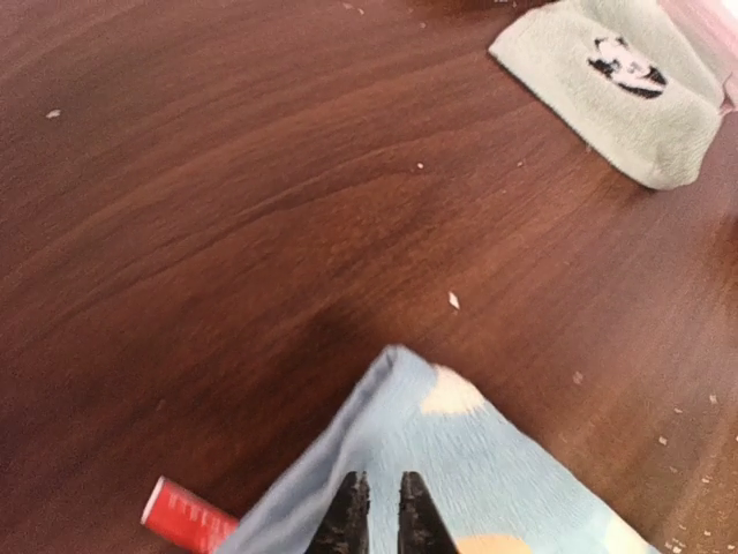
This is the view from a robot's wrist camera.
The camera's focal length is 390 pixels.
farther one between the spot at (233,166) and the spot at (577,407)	The spot at (577,407)
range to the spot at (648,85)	16.2 centimetres
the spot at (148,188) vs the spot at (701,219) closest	The spot at (148,188)
